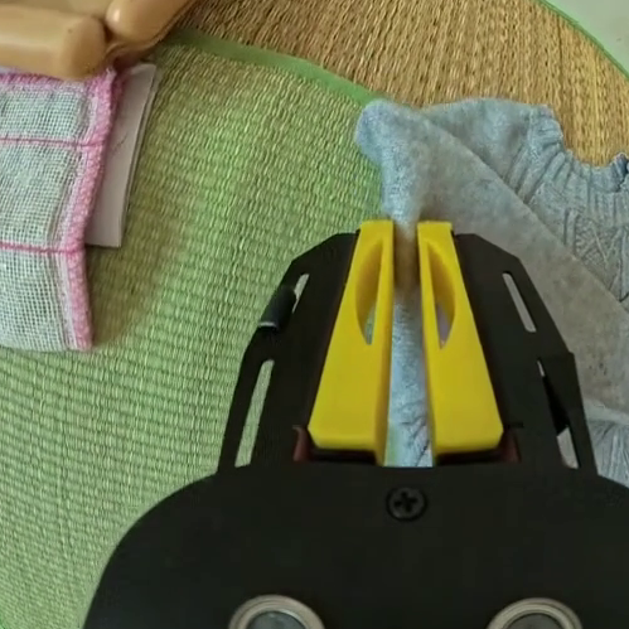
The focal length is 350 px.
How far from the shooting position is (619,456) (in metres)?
0.228

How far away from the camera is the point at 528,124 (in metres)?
0.177

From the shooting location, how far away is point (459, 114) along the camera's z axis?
169mm

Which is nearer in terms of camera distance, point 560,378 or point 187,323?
point 560,378

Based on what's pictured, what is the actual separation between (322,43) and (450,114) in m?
0.084

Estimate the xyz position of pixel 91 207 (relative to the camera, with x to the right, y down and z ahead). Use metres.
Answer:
(-0.090, -0.036, 0.124)

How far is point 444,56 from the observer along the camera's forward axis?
0.175 m

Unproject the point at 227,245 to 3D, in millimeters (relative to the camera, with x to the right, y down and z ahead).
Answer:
(-38, -29, 153)

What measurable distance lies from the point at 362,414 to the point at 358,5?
22.0cm

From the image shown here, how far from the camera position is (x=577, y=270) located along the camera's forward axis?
0.650 feet

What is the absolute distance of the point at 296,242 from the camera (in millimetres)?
163

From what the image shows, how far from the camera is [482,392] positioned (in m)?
0.069

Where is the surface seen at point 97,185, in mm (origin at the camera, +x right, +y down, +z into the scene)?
(-90, -45, 126)

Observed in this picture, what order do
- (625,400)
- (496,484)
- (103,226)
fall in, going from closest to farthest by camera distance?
(496,484), (103,226), (625,400)

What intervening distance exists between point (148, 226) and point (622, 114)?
1.389 feet

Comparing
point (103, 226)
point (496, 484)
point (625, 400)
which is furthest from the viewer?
point (625, 400)

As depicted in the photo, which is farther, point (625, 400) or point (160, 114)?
point (625, 400)

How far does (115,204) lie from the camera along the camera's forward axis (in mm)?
135

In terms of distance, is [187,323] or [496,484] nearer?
[496,484]

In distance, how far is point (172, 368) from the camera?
151 millimetres

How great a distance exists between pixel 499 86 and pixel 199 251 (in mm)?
220

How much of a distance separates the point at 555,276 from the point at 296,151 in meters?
0.178

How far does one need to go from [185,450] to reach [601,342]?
0.267 meters
